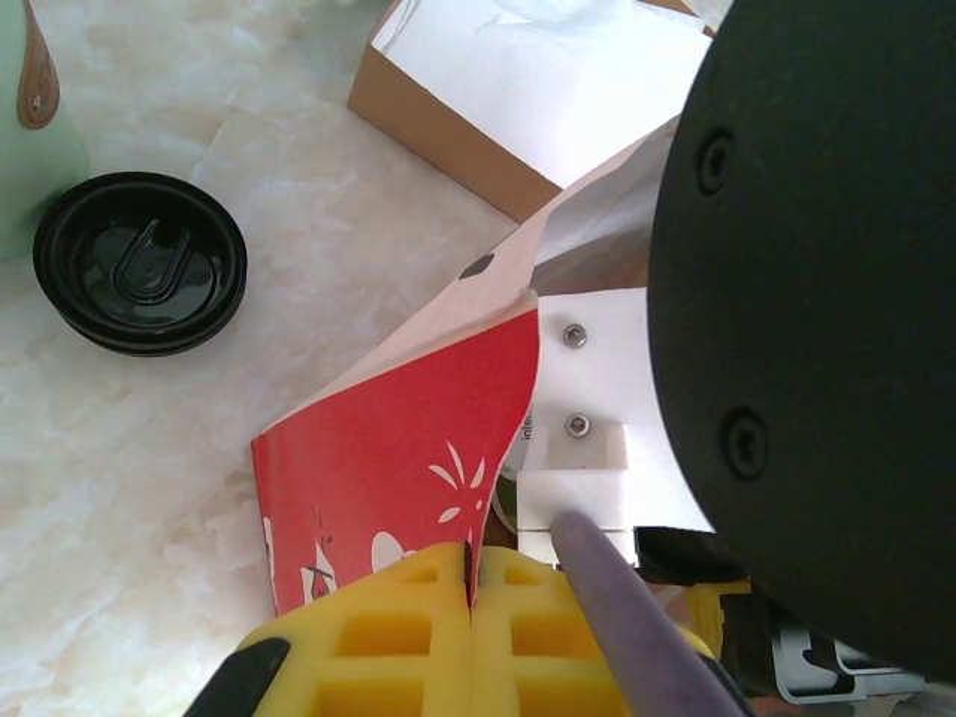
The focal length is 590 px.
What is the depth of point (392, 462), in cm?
13.0
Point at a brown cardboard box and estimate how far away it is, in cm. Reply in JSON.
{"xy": [386, 96], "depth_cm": 35.0}
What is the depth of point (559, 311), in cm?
13.3
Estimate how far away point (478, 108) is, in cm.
35.5
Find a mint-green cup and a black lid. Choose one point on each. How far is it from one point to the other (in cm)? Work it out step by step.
Mint-green cup: pixel (41, 145), depth ≈ 24.4 cm
Black lid: pixel (138, 253), depth ≈ 29.2 cm
Offset in the image plane ≈ 3.9 cm
Depth offset = 29.2 - 24.4 = 4.8 cm
Total distance = √(offset in the image plane² + depth offset²) = √(3.9² + 4.8²) = 6.2 cm
